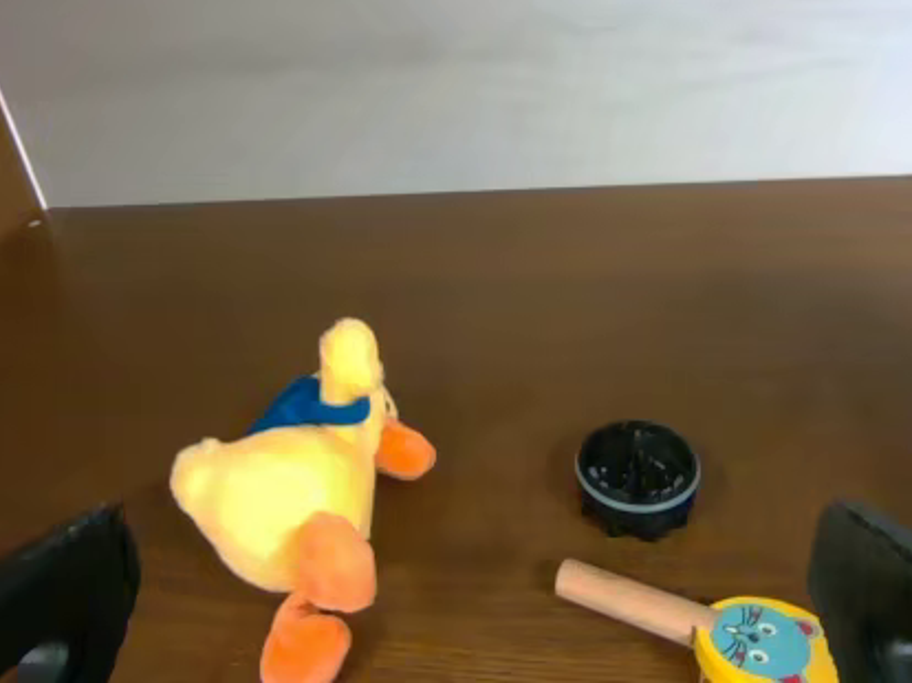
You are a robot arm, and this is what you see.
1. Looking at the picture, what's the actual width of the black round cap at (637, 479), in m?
0.051 m.
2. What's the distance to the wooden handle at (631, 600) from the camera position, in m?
0.262 m.
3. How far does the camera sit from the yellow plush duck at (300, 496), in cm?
26.8 cm.
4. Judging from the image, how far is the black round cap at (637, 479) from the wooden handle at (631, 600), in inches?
2.1 in.
